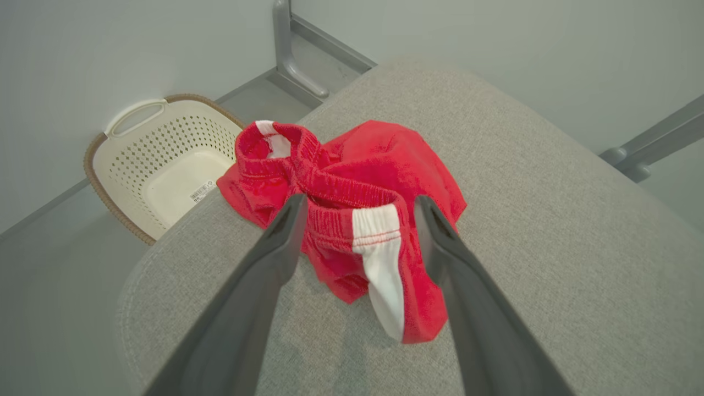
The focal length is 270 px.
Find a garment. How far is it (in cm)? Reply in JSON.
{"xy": [363, 174], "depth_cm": 16.9}
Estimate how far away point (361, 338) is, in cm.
19.9
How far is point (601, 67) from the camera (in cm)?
51.1
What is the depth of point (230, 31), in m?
0.53
